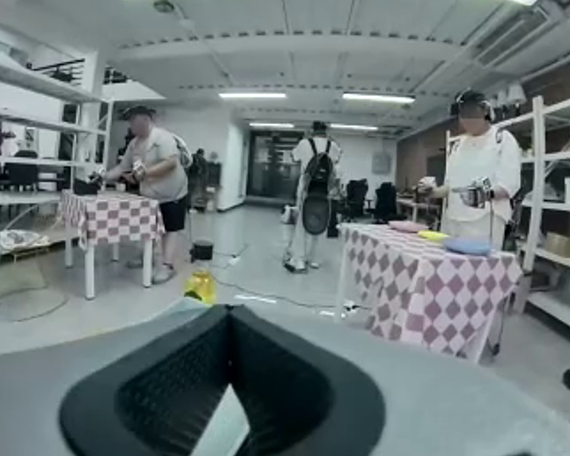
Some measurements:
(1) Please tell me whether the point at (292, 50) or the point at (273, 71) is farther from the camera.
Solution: It would be the point at (273, 71).
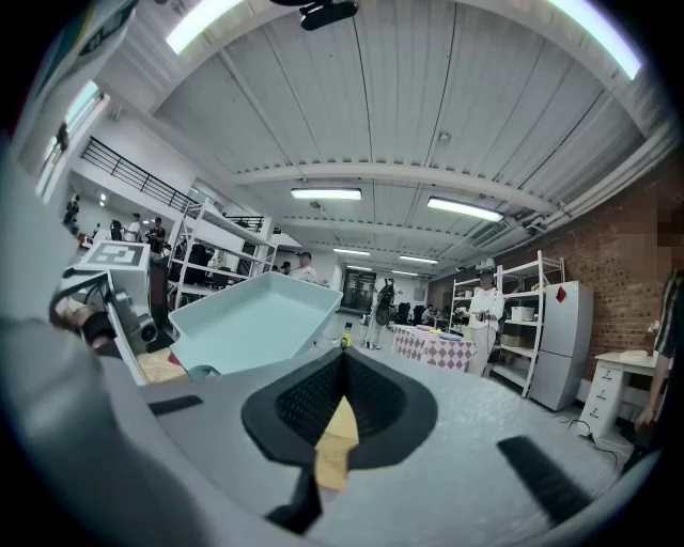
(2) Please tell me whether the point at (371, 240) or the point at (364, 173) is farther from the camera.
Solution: It would be the point at (371, 240).
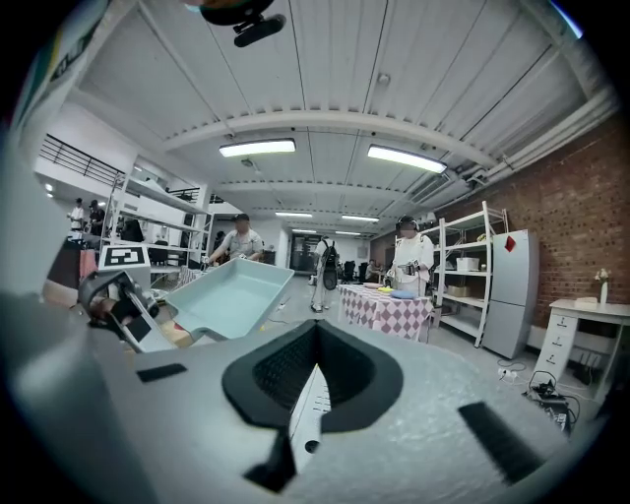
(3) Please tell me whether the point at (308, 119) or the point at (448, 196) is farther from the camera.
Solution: It would be the point at (448, 196).
